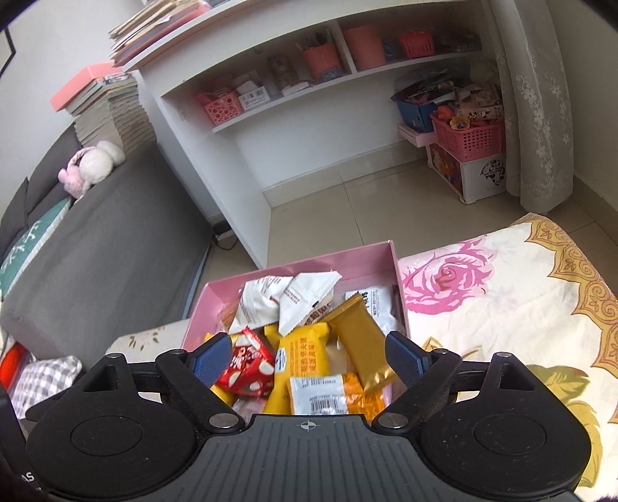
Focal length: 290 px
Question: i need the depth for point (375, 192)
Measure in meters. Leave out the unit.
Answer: 1.046

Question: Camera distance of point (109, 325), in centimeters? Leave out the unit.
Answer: 54.9

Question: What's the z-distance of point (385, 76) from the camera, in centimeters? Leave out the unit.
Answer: 86.2

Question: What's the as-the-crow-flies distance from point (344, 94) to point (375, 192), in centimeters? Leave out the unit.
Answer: 39.0

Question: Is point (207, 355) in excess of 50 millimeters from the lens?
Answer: yes

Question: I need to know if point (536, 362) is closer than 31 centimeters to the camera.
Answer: yes

